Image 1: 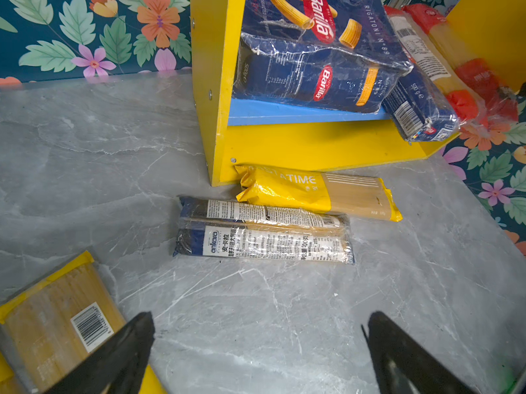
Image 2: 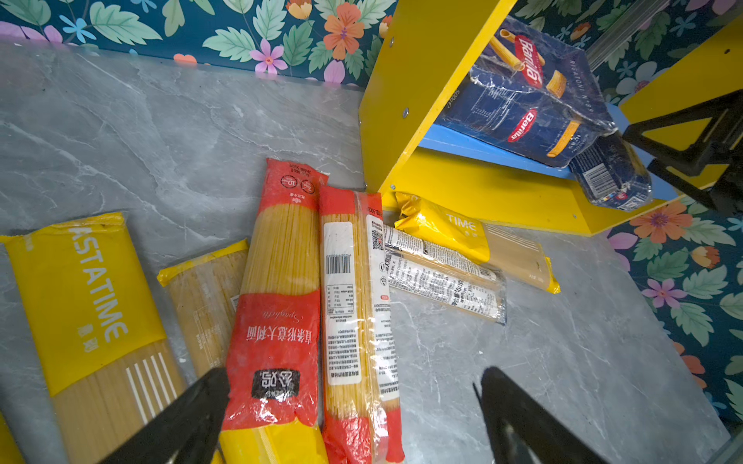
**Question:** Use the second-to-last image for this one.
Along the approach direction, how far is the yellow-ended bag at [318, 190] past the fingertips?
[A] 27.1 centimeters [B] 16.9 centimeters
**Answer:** [A] 27.1 centimeters

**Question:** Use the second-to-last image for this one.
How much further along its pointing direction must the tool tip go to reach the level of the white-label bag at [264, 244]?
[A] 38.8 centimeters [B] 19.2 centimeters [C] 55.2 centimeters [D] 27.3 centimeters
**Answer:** [B] 19.2 centimeters

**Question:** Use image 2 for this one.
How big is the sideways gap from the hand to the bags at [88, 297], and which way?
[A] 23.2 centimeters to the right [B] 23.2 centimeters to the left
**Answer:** [B] 23.2 centimeters to the left

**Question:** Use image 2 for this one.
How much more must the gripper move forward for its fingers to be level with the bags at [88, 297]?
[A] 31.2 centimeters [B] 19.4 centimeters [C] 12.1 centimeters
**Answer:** [C] 12.1 centimeters

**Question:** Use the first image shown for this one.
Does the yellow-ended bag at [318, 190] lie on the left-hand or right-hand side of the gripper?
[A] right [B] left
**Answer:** [A] right

